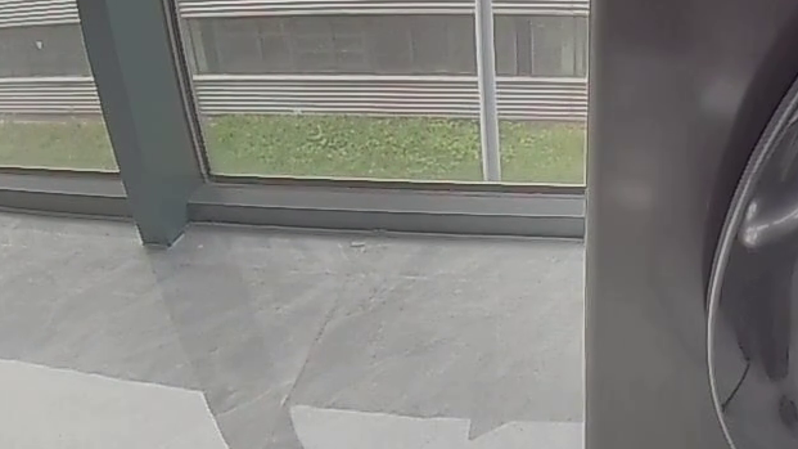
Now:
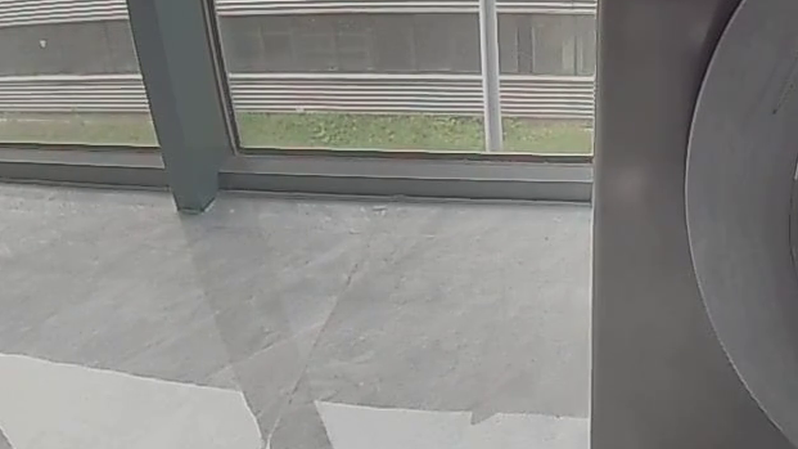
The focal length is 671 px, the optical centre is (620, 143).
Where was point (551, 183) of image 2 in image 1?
[545, 217]
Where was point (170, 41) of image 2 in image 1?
[127, 60]
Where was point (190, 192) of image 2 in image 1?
[156, 224]
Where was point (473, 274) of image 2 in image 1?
[459, 322]
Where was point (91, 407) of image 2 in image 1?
out of view
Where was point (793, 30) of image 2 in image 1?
out of view
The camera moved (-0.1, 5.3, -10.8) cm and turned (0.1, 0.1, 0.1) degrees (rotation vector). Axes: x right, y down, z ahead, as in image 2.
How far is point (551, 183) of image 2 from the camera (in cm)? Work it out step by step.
Match in image 1: (545, 217)
Lens distortion: small
Corrected for the turn = (545, 217) rotated by (-0.1, -0.1, -0.1) degrees = (544, 218)
Shift in y = 218 − 183 = 35 px
Pixels from centre = 218 − 143 = 75 px
Depth = (focal length × move down − pixels from centre × move ahead) ÷ shift = (671 × 5.3 − 75 × (-10.8)) ÷ 35 = (3556.3 − (-810)) ÷ 35 = 4366.3 ÷ 35 = 124.8 cm
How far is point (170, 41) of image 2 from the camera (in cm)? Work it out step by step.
Match in image 1: (127, 60)
Lens distortion: too large to triangulate
Depth by eye ≈ 104.9 cm
